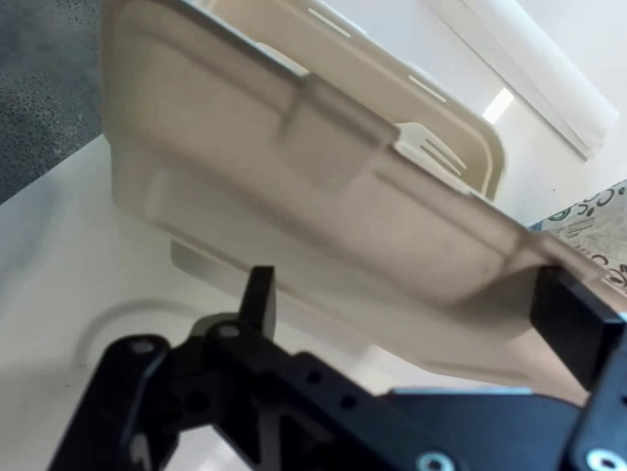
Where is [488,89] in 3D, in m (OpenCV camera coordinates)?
(0.163, -0.135, 0.446)

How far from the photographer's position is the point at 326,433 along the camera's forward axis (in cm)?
7.9

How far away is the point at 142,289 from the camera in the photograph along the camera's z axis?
10.92 inches

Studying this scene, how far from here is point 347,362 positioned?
1.040 ft

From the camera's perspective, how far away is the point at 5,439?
0.769ft

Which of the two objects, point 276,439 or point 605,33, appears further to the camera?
point 605,33

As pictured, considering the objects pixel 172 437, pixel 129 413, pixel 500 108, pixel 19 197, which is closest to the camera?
pixel 129 413

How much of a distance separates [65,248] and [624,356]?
0.263m

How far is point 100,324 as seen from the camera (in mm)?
264

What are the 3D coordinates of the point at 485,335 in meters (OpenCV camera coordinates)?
(0.062, 0.036, 0.172)

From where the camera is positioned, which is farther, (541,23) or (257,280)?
(541,23)

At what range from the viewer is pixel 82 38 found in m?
1.189

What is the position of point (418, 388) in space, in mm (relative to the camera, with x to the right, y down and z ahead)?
(22, 31, 98)

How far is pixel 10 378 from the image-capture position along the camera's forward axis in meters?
0.242

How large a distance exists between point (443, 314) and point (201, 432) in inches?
6.76

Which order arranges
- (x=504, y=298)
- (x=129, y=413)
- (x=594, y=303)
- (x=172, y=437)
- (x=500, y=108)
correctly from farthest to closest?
(x=500, y=108), (x=504, y=298), (x=594, y=303), (x=172, y=437), (x=129, y=413)

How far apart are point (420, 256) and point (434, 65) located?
323 mm

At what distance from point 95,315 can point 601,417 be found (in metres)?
0.250

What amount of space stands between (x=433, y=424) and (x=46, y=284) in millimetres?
239

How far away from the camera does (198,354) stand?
0.113 m

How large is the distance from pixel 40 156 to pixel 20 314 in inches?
38.24

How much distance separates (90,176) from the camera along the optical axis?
28.1 cm

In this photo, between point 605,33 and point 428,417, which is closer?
point 428,417
